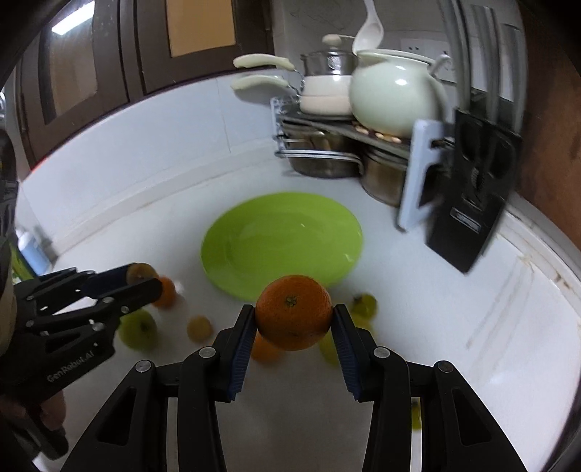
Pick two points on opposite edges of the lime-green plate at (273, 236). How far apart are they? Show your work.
True span ≈ 21.6 cm
Edges: (201, 260), (360, 227)
Span in the image = sqrt((360 - 201)^2 + (260 - 227)^2) = 162 px
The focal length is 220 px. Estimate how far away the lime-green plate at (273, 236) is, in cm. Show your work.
Depth = focal length * true span / span in the image = 220 * 21.6 / 162 = 29.3 cm
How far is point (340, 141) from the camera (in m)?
0.387
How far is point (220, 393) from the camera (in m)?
0.060
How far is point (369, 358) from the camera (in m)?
0.072
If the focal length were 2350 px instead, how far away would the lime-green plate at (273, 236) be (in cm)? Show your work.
Depth = focal length * true span / span in the image = 2350 * 21.6 / 162 = 313.3 cm
